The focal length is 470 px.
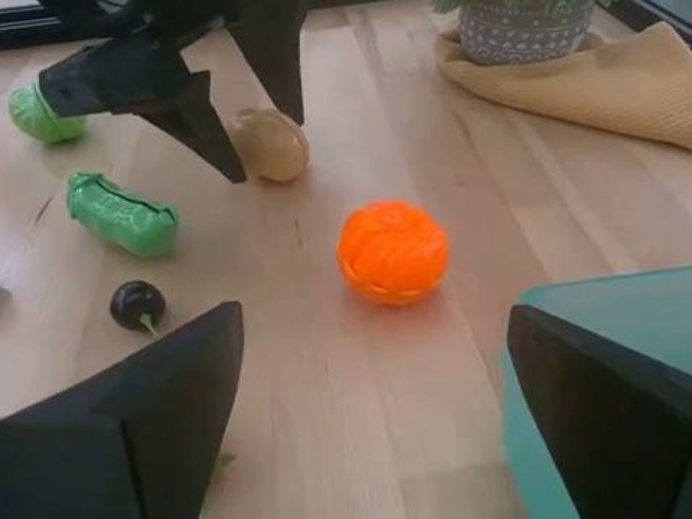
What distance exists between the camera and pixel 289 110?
314 mm

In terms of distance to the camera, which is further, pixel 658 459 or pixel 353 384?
pixel 353 384

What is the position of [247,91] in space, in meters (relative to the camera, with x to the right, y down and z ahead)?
(-0.083, -0.141, 0.388)

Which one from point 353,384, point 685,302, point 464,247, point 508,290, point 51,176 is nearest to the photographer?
point 685,302

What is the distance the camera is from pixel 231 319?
0.314 ft

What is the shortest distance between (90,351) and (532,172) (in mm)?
271

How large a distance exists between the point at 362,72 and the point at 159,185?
0.198m

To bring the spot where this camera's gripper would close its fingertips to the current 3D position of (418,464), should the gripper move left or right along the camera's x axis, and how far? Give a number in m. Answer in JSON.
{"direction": "right", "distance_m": 0.020}

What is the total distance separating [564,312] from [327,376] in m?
0.102

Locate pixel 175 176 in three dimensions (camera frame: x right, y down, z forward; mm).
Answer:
(-116, -56, 315)

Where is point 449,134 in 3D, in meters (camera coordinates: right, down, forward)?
(0.072, -0.087, 0.327)

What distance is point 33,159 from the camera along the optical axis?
0.341 metres

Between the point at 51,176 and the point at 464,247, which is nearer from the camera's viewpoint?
the point at 464,247

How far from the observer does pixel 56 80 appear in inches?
8.12

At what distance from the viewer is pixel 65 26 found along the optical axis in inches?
18.90

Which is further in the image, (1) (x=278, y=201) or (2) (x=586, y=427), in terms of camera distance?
(1) (x=278, y=201)

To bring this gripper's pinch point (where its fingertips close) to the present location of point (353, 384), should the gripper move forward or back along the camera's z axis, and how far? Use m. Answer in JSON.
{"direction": "forward", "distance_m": 0.097}

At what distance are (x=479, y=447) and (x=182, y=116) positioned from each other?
20.3 cm

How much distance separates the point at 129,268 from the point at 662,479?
0.838ft

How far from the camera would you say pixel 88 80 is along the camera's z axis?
0.658 feet

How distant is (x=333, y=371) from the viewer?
0.693 feet

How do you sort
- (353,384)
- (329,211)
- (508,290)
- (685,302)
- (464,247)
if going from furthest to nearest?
(329,211)
(464,247)
(508,290)
(353,384)
(685,302)

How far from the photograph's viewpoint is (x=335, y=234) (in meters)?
0.268

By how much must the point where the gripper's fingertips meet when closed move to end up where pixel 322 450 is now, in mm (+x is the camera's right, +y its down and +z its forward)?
(-17, 58, 77)

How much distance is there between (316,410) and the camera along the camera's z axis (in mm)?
198

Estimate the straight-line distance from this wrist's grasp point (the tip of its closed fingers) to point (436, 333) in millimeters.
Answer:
117

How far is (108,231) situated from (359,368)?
0.157 meters
